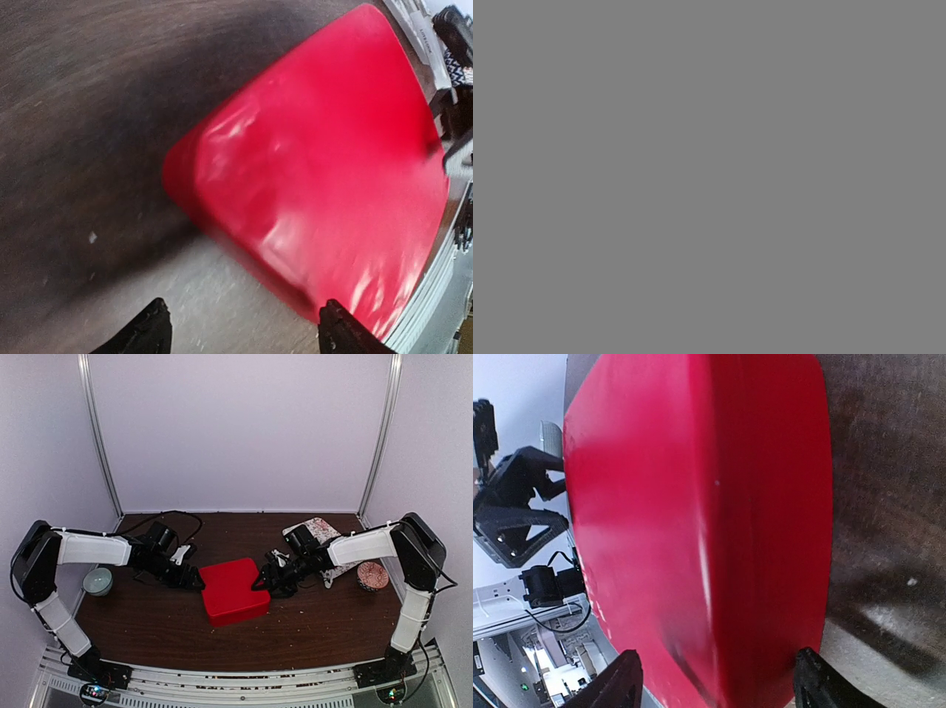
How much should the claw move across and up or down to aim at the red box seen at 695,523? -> 0.2 inches to the left, 2.5 inches up
